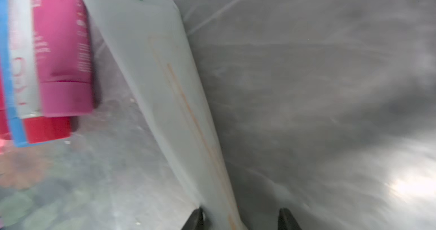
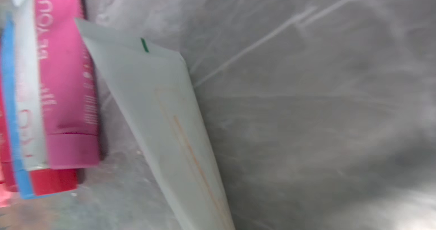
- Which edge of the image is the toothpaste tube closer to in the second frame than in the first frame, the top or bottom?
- Bottom
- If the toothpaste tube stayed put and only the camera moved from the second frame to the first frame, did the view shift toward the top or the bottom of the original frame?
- The bottom
